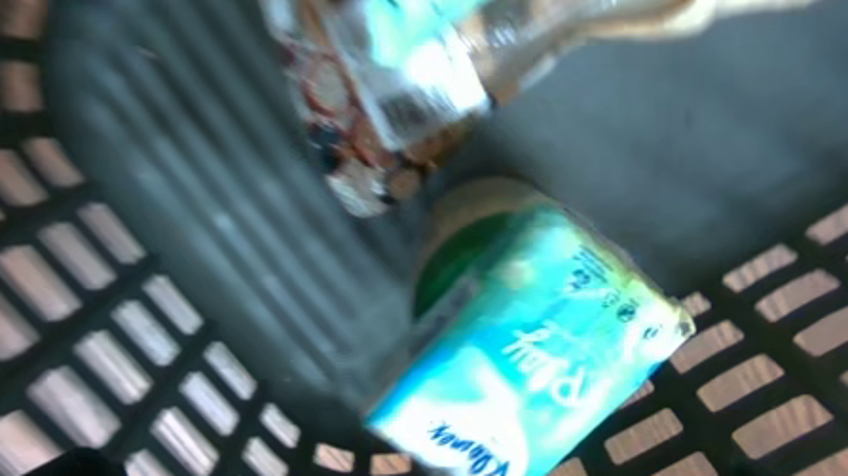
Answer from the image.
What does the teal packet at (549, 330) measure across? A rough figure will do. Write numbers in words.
seven centimetres
